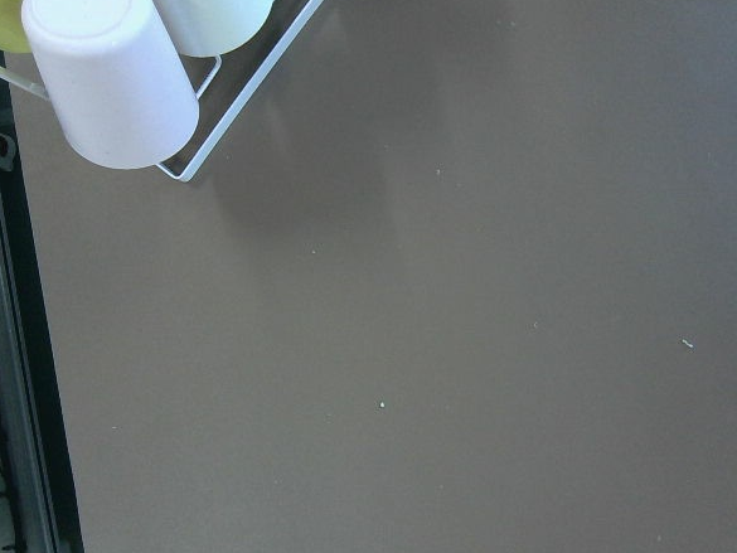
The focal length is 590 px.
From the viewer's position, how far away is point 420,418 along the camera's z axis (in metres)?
0.404

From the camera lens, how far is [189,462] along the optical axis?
0.423 m

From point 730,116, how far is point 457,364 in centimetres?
24.3

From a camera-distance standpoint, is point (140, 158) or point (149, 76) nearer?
point (149, 76)

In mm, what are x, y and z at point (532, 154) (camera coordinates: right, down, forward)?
(111, -83, 395)

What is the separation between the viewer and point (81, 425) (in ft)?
1.417

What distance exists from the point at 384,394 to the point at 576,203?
18.4cm

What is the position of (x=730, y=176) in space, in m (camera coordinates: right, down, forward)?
(0.237, -0.065, 0.381)

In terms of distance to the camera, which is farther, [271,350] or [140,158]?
[271,350]

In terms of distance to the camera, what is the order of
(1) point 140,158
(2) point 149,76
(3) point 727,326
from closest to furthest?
(2) point 149,76, (1) point 140,158, (3) point 727,326

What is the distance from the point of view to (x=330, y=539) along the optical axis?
41.2cm

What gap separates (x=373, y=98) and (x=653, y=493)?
0.327 metres

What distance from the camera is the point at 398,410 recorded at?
1.332ft

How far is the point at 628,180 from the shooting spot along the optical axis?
15.29 inches

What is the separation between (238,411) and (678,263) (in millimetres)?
317

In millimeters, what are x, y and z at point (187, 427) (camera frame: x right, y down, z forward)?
(-130, 109, 423)

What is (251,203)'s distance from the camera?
16.43 inches

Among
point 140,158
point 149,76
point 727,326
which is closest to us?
point 149,76

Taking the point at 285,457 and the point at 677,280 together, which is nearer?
the point at 677,280

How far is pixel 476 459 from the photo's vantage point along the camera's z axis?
1.313 feet

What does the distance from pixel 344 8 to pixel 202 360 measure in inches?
10.58

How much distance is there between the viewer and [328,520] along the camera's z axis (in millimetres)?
412

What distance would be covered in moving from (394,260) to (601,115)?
0.169 m
